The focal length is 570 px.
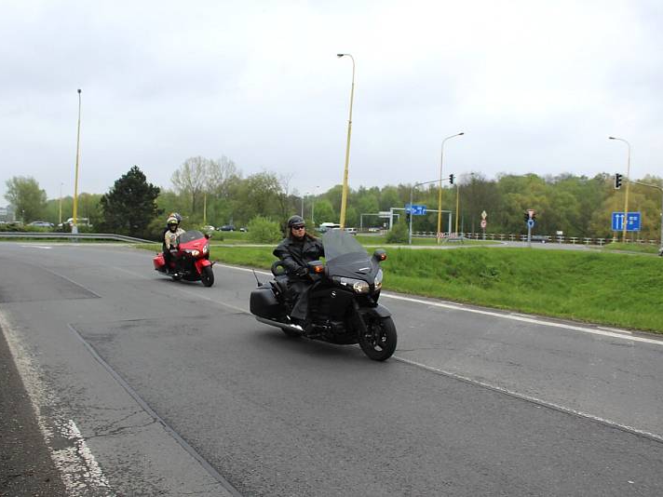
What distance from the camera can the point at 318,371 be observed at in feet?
20.2

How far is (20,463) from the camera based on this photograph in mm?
3680

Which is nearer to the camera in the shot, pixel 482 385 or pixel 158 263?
pixel 482 385

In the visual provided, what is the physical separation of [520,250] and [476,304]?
22507 millimetres

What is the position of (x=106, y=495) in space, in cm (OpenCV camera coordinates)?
(-131, 144, 331)

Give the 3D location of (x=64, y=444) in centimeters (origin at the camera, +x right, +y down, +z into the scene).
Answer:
(-189, 139, 403)

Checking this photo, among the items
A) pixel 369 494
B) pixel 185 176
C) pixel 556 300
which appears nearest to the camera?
pixel 369 494

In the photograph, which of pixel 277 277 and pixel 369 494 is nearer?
pixel 369 494

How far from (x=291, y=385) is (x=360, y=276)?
5.16 feet

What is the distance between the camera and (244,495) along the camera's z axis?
331cm

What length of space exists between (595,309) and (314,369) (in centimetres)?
928

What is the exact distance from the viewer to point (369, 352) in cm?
673

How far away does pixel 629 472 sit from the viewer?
12.2ft

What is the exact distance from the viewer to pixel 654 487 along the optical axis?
3505mm

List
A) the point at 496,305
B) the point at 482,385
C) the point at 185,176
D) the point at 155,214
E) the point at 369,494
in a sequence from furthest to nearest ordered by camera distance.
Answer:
1. the point at 185,176
2. the point at 155,214
3. the point at 496,305
4. the point at 482,385
5. the point at 369,494

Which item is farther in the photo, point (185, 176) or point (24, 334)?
point (185, 176)

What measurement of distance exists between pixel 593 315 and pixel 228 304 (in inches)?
287

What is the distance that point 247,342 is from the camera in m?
7.68

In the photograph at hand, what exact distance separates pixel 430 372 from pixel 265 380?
5.83 ft

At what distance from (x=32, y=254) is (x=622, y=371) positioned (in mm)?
24448

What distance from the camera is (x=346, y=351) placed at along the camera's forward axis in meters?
7.22

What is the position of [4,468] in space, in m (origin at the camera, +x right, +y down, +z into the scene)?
(-2.08, 1.40, 3.61)

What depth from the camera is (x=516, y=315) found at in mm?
10871
